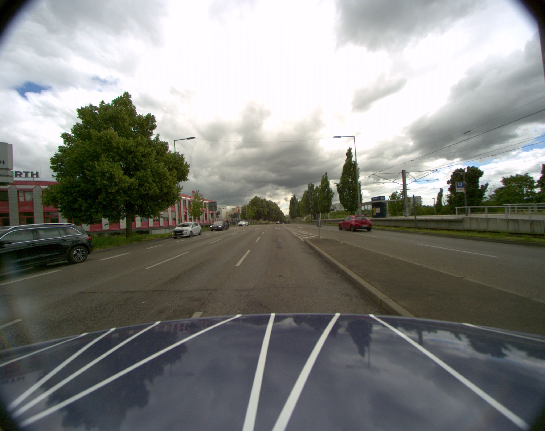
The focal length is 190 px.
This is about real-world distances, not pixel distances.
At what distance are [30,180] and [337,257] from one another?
39.4 metres

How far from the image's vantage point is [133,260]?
8258 millimetres

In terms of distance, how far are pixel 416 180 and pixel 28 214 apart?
5213cm

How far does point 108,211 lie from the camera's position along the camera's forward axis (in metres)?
14.4

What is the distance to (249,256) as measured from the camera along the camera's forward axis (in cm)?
833

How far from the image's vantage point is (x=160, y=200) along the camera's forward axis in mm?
17053

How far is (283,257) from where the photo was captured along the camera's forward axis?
774cm

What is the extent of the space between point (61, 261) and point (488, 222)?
25966mm

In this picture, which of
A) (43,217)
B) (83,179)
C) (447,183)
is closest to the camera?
(83,179)

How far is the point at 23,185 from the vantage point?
24748mm

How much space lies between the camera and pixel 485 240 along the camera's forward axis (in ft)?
30.7

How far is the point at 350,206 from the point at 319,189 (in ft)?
57.0

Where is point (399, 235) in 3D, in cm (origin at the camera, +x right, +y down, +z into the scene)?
(912, 129, 1389)

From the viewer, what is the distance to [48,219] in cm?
2606

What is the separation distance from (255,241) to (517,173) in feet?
276

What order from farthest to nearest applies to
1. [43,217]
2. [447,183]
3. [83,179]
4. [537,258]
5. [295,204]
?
1. [295,204]
2. [447,183]
3. [43,217]
4. [83,179]
5. [537,258]

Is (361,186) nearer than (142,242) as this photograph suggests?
No

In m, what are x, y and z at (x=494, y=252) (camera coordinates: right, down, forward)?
(8.50, 1.33, 7.36)

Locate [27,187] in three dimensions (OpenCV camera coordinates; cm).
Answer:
(-3198, -393, 2484)

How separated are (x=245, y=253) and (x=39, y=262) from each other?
7151 millimetres

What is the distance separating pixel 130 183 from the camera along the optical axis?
40.1 feet

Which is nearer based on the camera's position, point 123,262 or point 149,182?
point 123,262

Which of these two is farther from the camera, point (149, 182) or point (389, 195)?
point (389, 195)
